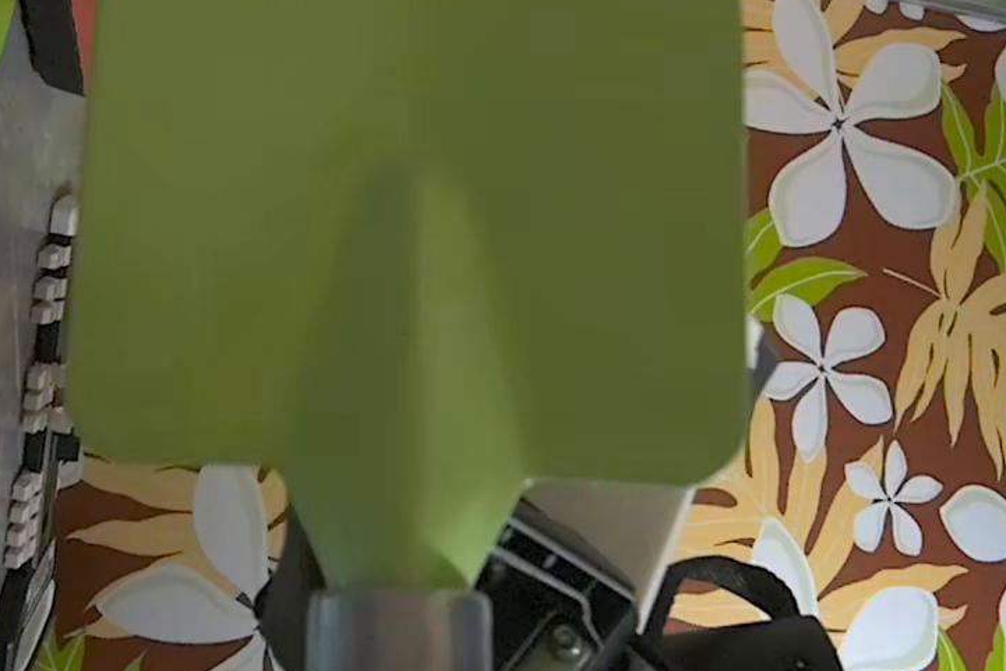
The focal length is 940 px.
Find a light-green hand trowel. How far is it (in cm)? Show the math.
Location: (410, 262)
Edge pixels: (73, 376), (744, 368)
Span in pixels = sqrt((744 - 73)^2 + (376 - 368)^2) = 671 px
True span: about 6.9 cm
Depth = focal length * true span / span in pixels = 940 * 6.9 / 671 = 9.7 cm
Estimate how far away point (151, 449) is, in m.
0.10
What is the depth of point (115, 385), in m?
0.10
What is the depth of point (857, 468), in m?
0.89
